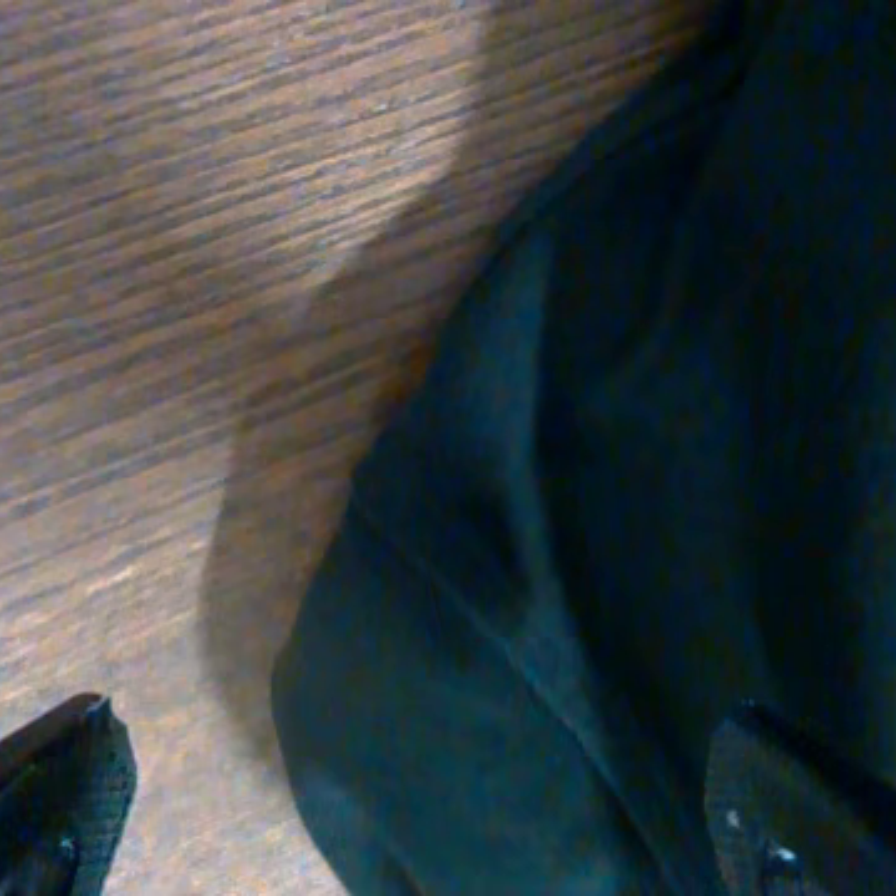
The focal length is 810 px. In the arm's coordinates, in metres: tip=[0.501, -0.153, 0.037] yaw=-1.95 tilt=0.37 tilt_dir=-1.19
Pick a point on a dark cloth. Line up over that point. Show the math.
Dark cloth: at (792, 464)
Where the gripper would land: (368, 645)
Offset right in the picture ≈ 0.050 m
Offset up in the picture ≈ 0.031 m
Picture right, in the arm's axes = (cos(yaw), sin(yaw)) = (cos(-1.95), sin(-1.95)) = (-0.370, -0.929)
Picture up, in the arm's axes = (-sin(yaw), cos(yaw)) = (0.929, -0.370)
Move = offset right * picture right + offset up * picture up = 0.050 * (-0.370, -0.929) + 0.031 * (0.929, -0.370) = (0.010, -0.058) m
Goal = tip + move = (0.501, -0.153) + (0.010, -0.058) = (0.511, -0.211) m
Distance to move = sqrt(0.010^2 + (-0.058)^2) = 0.059 m
Lined up to begin with (within 0.02 m)? 0.059 >= 0.02, so no
